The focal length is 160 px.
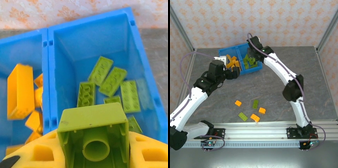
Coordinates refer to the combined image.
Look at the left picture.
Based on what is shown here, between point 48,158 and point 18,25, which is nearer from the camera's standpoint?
point 48,158

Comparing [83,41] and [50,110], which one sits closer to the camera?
[50,110]

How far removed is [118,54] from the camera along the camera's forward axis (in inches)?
13.78

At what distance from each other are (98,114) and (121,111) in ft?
0.04

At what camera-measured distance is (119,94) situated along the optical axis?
0.31 metres

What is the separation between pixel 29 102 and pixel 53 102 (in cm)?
10.1

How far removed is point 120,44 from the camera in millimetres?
328

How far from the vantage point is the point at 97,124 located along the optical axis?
6.6cm

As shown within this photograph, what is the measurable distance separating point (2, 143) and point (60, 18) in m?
0.32

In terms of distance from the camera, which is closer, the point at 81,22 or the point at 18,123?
the point at 81,22

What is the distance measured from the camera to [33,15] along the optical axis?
42.0 cm

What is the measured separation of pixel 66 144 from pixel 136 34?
0.21 m

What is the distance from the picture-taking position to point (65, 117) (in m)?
0.08

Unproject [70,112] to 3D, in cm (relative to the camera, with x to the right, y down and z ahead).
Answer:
(-0.7, 1.5, 7.9)

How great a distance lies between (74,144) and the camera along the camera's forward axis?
7.8cm

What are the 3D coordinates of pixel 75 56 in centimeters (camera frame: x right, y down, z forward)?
(-1.8, -6.3, 35.2)

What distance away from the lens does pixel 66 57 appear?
1.066 ft
